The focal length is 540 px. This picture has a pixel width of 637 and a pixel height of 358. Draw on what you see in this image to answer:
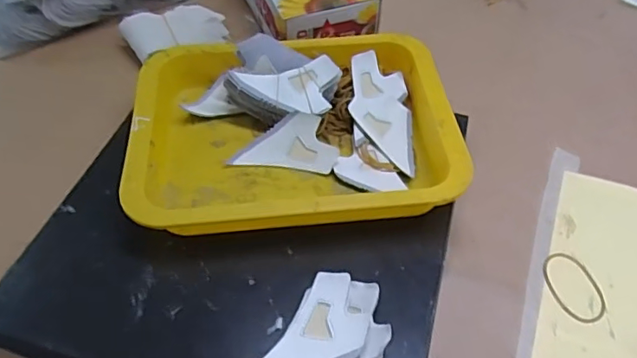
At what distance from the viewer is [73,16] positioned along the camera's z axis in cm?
57.3

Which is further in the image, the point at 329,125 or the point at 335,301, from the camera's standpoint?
the point at 329,125

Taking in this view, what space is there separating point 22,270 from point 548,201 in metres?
0.412

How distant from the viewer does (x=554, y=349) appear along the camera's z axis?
0.376 meters

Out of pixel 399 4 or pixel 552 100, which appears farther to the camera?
pixel 399 4

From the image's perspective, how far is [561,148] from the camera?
0.487m

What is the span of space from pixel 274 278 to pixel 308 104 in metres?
0.146

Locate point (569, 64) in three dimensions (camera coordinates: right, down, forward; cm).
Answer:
(26.0, -11.9, 56.4)

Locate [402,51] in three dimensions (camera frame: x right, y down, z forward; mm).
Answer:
(74, -114, 485)

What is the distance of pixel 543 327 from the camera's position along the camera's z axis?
386 mm

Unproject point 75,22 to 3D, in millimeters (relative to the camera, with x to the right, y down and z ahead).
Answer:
(-258, -166, 579)

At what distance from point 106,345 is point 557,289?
12.60 inches

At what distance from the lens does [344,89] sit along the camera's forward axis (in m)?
0.477

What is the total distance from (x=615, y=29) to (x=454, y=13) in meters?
0.174

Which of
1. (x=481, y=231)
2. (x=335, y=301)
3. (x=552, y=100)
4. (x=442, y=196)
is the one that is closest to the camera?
(x=335, y=301)

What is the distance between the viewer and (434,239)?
40.9 centimetres

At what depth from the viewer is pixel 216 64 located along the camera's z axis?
49.3cm

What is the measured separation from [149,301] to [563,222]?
325mm

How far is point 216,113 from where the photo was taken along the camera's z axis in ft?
1.579

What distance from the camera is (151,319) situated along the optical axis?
1.202 ft

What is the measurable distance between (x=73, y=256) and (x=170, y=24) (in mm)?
272

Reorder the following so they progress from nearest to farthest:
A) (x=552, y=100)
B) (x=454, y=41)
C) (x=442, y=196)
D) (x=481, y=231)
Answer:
(x=442, y=196)
(x=481, y=231)
(x=552, y=100)
(x=454, y=41)

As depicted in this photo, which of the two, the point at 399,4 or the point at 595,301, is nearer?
the point at 595,301
